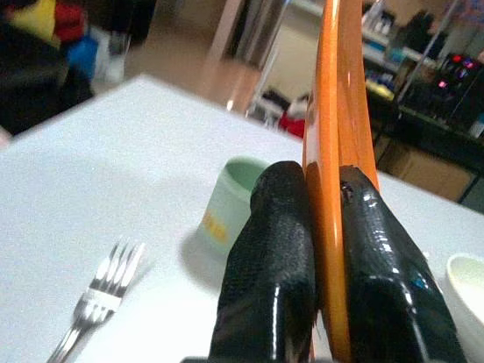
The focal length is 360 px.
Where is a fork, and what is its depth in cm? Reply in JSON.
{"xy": [96, 293], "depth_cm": 26.9}
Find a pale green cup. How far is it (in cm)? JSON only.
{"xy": [229, 213], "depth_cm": 32.5}
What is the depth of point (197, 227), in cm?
38.6
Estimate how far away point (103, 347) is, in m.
0.240
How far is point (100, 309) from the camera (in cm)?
26.0
